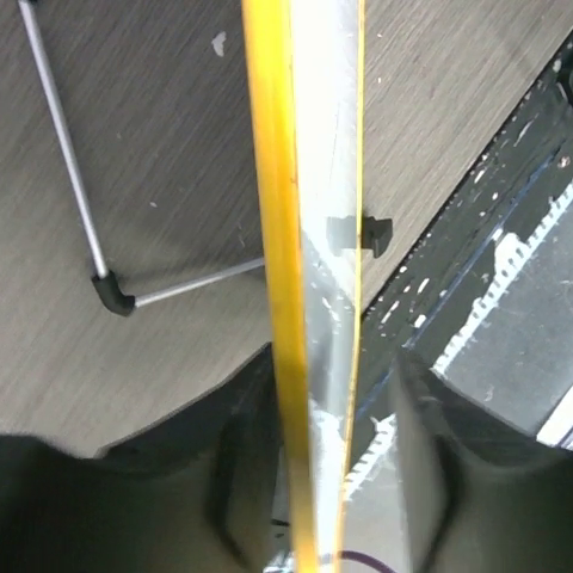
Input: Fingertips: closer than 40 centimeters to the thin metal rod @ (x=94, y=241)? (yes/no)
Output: Yes.
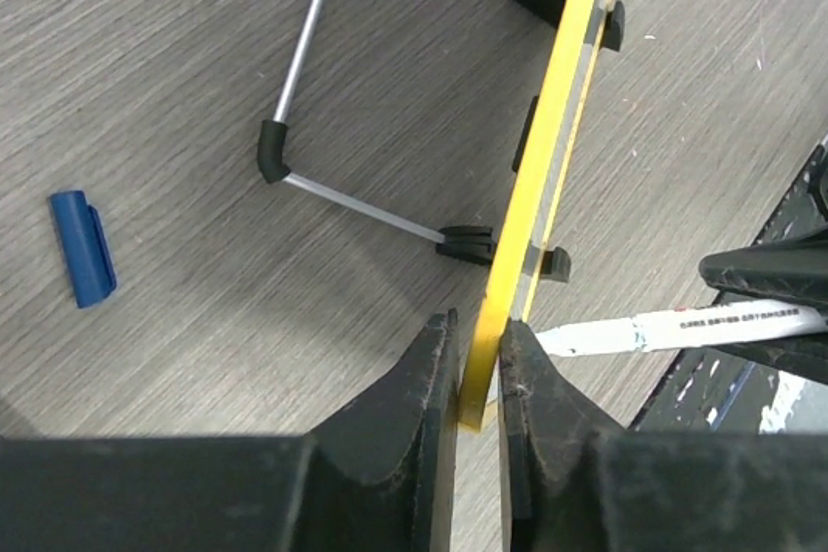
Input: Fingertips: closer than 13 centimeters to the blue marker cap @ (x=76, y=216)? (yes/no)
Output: No.
